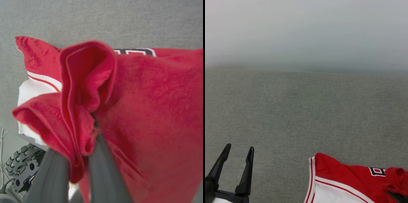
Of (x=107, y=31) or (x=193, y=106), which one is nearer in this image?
(x=193, y=106)

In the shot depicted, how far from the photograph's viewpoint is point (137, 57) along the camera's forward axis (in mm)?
145

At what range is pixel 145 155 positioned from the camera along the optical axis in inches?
5.59

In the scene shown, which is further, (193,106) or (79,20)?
(79,20)

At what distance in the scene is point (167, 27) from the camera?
16.7 cm

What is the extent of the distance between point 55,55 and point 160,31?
0.460ft

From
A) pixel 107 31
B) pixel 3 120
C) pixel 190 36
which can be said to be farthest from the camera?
pixel 3 120

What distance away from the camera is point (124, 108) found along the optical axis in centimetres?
15.1

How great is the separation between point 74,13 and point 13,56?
0.165 meters

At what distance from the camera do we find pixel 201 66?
5.15 inches

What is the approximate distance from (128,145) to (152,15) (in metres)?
0.153

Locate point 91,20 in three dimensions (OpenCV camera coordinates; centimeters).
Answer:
(-1.5, -12.3, 20.6)

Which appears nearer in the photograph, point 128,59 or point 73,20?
point 128,59

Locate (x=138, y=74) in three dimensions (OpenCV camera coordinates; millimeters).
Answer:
(36, -27, 146)

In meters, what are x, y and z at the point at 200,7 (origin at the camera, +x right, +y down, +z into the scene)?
(0.104, -0.099, 0.158)

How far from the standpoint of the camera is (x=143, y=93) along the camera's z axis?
0.147 m

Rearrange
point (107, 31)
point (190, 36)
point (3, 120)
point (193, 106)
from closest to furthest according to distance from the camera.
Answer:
1. point (193, 106)
2. point (190, 36)
3. point (107, 31)
4. point (3, 120)

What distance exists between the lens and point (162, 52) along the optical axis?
0.531ft

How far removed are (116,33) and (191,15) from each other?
3.20 inches

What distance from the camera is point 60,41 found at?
22.5 centimetres

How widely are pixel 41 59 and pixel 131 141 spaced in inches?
7.03

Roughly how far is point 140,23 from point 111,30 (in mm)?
37

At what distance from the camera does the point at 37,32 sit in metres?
0.251
